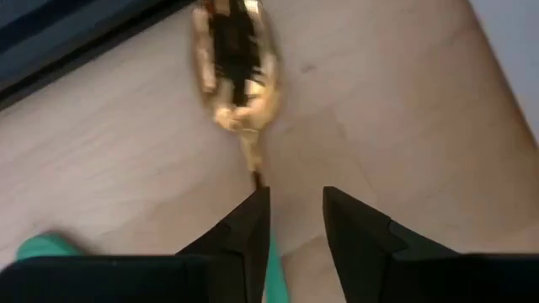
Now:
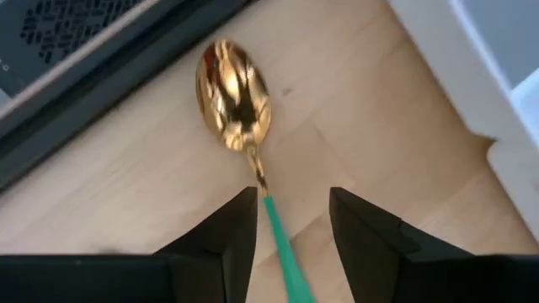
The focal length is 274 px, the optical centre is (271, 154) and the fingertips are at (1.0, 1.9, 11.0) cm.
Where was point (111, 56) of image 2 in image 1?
out of view
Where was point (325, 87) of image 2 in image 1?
[356, 71]
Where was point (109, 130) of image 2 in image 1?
[82, 83]
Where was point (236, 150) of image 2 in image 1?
[230, 130]
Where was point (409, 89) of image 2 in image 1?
[466, 89]
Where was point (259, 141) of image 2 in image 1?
[262, 126]
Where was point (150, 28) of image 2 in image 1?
out of view
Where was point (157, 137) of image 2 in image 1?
[139, 101]
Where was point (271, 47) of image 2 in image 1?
[296, 11]
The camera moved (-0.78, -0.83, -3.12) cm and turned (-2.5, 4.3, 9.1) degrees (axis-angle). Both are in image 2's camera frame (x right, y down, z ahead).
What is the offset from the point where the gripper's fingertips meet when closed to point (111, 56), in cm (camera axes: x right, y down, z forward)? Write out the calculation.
In image 1: out of view, so can't triangulate
Depth by eye: about 11.2 cm
Right of the camera = (x - centre x) * depth / focal length = (111 - 271) * 11.2 / 274 = -6.5 cm
Down from the camera = (y - centre y) * depth / focal length = (56 - 154) * 11.2 / 274 = -4.0 cm
From the fingertips = (right, down, depth) - fingertips = (-6.5, -4.0, 11.2) - (1.0, 1.9, 11.0) = (-7.5, -5.9, 0.2) cm
Between the fingers? no
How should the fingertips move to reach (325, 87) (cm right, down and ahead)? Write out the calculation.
In image 1: (356, 71)
Lens distortion: small
Without the rotation = (356, 71) rotated by (2.5, -4.3, -9.1) degrees = (320, 49)
Parallax in y = 49 - 87 = -38 px
Pixels from centre = 49 - 154 = -105 px
Depth = (focal length * move down - pixels from centre * move ahead) / parallax = (274 * (-0.83) - (-105) * (-3.12)) / (-38) = (-227.42 - 327.6) / (-38) = -555.02 / (-38) = 14.6 cm
Right of the camera = (x - centre x) * depth / focal length = (325 - 271) * 14.6 / 274 = 2.9 cm
Down from the camera = (y - centre y) * depth / focal length = (87 - 154) * 14.6 / 274 = -3.6 cm
From the fingertips = (right, down, depth) - fingertips = (2.9, -3.6, 14.6) - (1.0, 1.9, 11.0) = (1.9, -5.5, 3.6) cm
Between the fingers? no
